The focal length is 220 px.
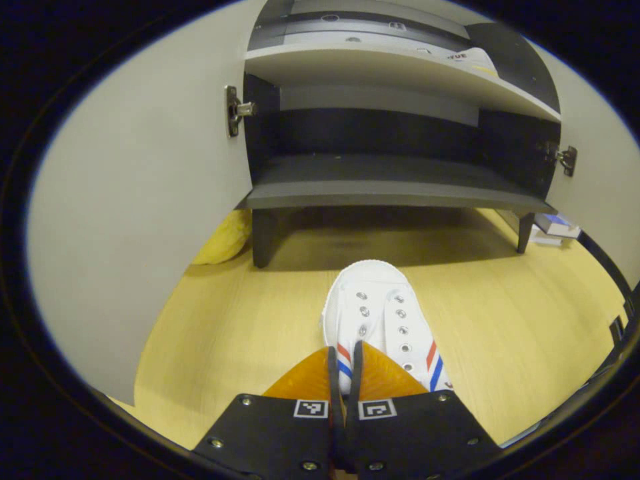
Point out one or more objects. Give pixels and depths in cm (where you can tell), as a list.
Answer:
- floor [517, 320]
- open cabinet [397, 193]: 21.8 cm
- white shoe [377, 320]: 15.0 cm

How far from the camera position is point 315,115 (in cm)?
43.5

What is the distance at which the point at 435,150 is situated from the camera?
471 millimetres

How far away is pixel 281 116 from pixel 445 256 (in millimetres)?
498

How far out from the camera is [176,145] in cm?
10.2

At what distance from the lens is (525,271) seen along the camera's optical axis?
24.6cm

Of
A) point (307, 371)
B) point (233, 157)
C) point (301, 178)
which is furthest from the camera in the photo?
point (301, 178)

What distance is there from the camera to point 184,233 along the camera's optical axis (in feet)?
0.41

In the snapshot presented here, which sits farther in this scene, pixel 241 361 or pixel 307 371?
pixel 241 361

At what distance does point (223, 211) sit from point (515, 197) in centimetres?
39.6

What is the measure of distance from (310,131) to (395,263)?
402mm

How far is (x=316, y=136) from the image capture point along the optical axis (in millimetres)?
468

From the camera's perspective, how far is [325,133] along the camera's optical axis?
46.3cm

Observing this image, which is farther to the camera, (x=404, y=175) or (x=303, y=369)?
(x=404, y=175)

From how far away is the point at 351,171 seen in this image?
0.971 feet

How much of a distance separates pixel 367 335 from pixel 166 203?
17.0 centimetres

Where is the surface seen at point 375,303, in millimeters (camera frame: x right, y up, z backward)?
(45, -59, -162)

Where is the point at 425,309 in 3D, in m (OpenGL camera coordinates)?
(0.129, -0.098, -0.229)
